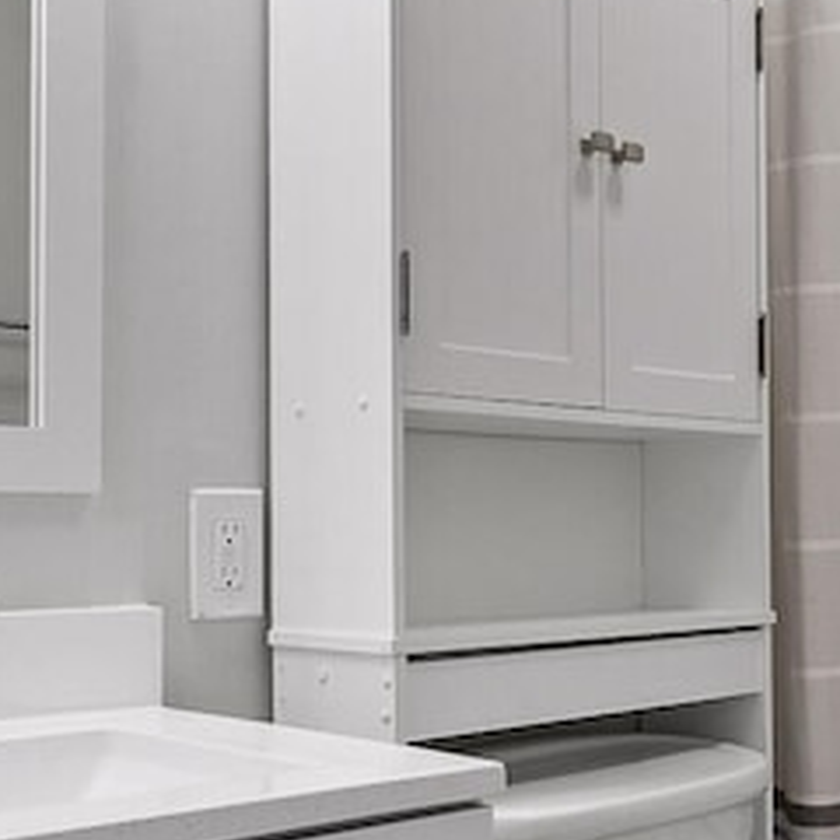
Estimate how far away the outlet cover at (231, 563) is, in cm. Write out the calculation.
Edge pixels: (227, 487), (226, 622)
Physical size ≈ 12.9 cm
Apparent size = sqrt((227 - 226)^2 + (622 - 487)^2) = 135 px
Focal length ≈ 1620 px
Distance from the camera = focal length * physical size / apparent size = 1620 * 12.9 / 135 = 154.8 cm
